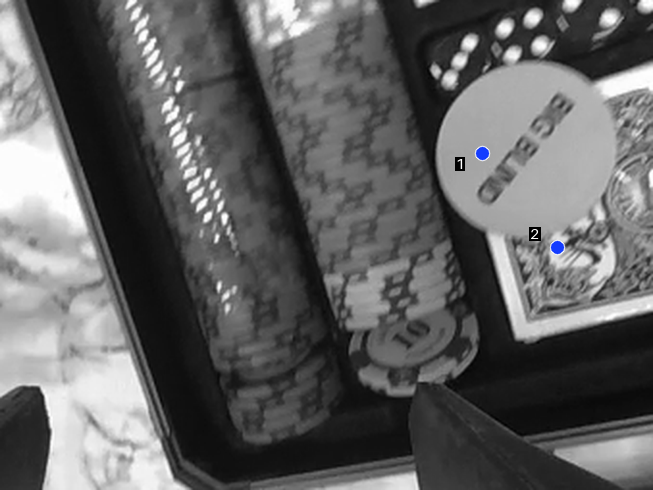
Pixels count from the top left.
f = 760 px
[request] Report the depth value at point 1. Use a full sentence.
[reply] The camera is separated from point 1 by 21.9cm.
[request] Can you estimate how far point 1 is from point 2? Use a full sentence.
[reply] The distance of point 2 from point 1 is about 3.4cm.
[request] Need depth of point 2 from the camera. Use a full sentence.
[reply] The z-distance from the camera to point 2 is 22.0cm.
